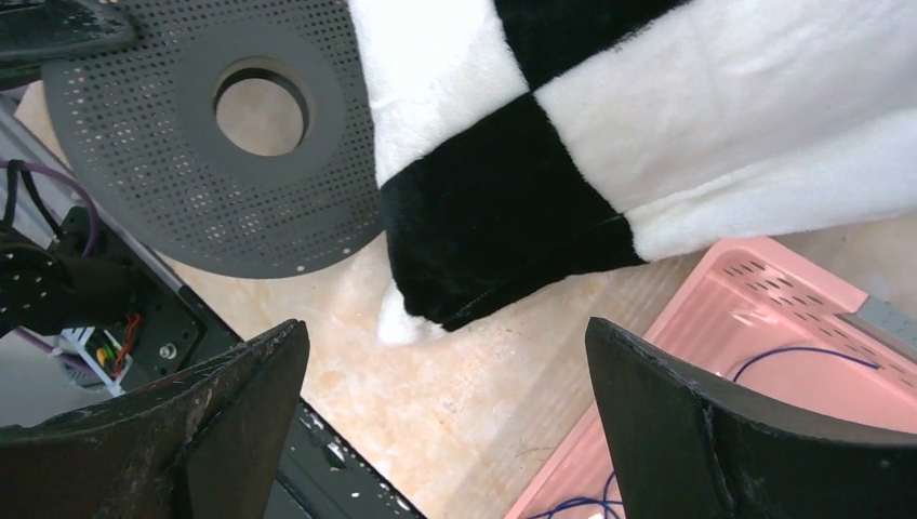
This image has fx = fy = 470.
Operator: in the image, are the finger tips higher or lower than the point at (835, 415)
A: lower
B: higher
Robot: B
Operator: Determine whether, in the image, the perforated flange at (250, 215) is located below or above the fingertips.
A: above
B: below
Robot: A
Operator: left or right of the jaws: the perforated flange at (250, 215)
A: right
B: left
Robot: B
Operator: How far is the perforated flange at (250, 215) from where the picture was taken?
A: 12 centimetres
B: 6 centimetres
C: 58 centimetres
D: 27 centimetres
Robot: D
